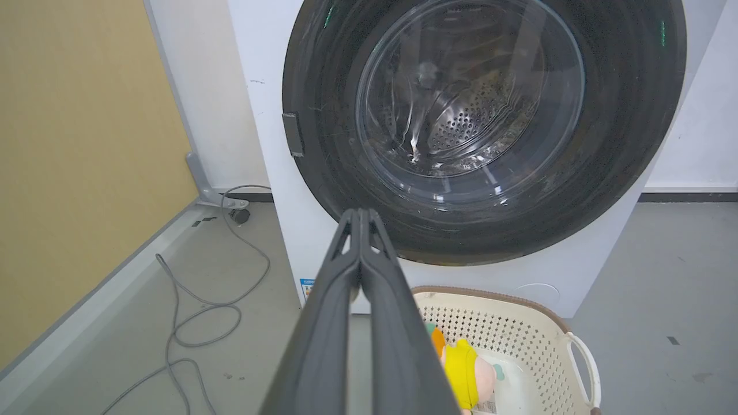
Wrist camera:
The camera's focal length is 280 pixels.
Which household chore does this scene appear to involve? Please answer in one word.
Laundry
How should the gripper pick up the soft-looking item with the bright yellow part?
It should close gently around the item and lift it slowly, without catching the rim around it.
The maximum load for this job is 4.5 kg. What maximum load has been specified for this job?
The specified maximum load is 4.5 kg.
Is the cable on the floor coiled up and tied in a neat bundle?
No, the cable lies loosely across the floor.
which is nearer, point (192, 259) or point (386, 176)
point (386, 176)
